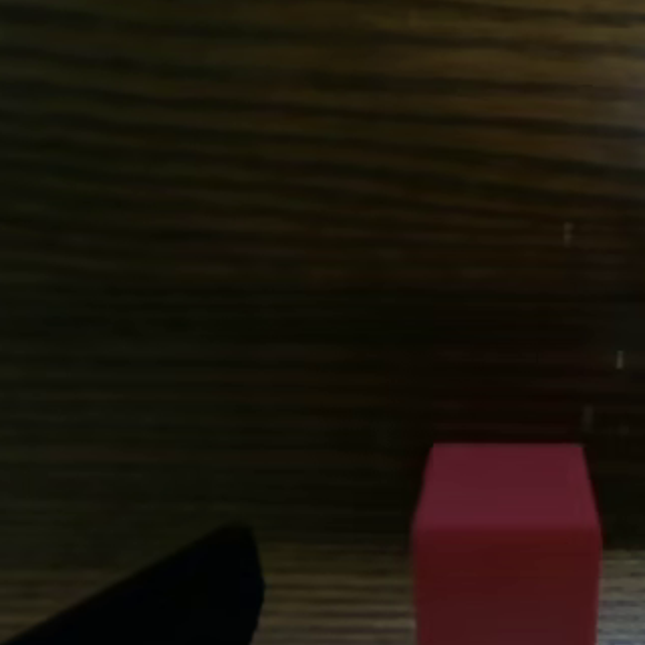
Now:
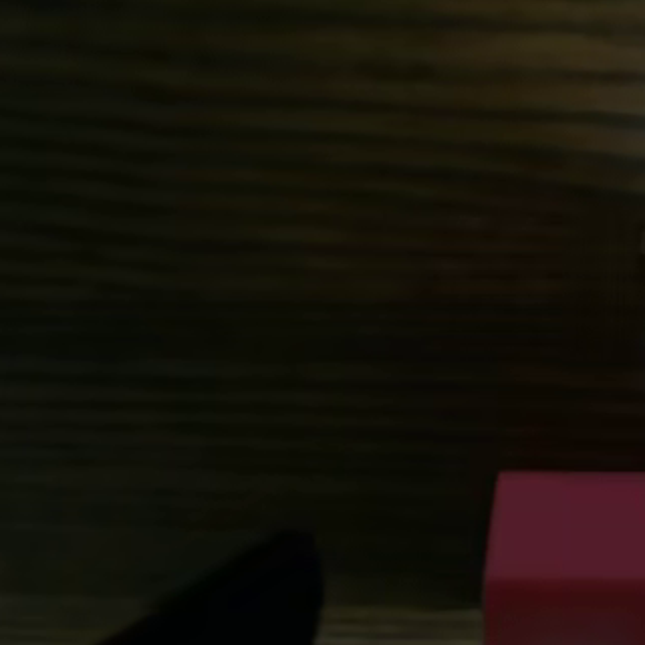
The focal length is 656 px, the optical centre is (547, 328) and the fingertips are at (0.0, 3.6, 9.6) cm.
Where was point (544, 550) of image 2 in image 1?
[468, 506]
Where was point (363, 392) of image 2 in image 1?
[307, 370]
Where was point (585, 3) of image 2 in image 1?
[508, 22]
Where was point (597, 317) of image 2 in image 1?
[523, 302]
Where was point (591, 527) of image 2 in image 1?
[514, 487]
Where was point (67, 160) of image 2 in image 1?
[31, 156]
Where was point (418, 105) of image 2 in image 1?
[359, 111]
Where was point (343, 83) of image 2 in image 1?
[292, 90]
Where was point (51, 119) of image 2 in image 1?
[18, 120]
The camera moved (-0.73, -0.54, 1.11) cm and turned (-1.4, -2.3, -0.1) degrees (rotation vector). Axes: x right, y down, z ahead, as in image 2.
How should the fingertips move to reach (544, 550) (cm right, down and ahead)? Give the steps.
In image 1: (468, 506)
Lens distortion: small
With the camera's turn undone = (468, 506) rotated by (1.4, 2.3, 0.1) degrees = (495, 488)
Parallax in y = 488 - 550 = -62 px
Pixels from centre = 488 - 328 = 160 px
Depth = (focal length * move down - pixels from centre * move ahead) / parallax = (656 * (-0.54) - 160 * 1.11) / (-62) = (-354.24 - 177.6) / (-62) = -531.84 / (-62) = 8.6 cm
Right of the camera = (x - centre x) * depth / focal length = (544 - 547) * 8.6 / 656 = 0.0 cm
Down from the camera = (y - centre y) * depth / focal length = (550 - 328) * 8.6 / 656 = 2.9 cm
Offset = (right, down, depth) - fingertips = (0.0, 2.9, 8.6) - (0.0, 3.6, 9.6) = (0.0, -0.7, -1.0) cm
Between the fingers? maybe
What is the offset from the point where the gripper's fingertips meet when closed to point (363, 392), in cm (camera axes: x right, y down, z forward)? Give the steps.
In image 1: (307, 370)
Lens distortion: small
With the camera's turn undone = (307, 370) rotated by (1.4, 2.3, 0.1) degrees = (337, 353)
Parallax in y = 353 - 392 = -39 px
Pixels from centre = 353 - 328 = 25 px
Depth = (focal length * move down - pixels from centre * move ahead) / parallax = (656 * (-0.54) - 25 * 1.11) / (-39) = (-354.24 - 27.75) / (-39) = -381.99 / (-39) = 9.8 cm
Right of the camera = (x - centre x) * depth / focal length = (363 - 547) * 9.8 / 656 = -2.7 cm
Down from the camera = (y - centre y) * depth / focal length = (392 - 328) * 9.8 / 656 = 1.0 cm
Offset = (right, down, depth) - fingertips = (-2.7, 1.0, 9.8) - (0.0, 3.6, 9.6) = (-2.7, -2.6, 0.2) cm
Between the fingers? no
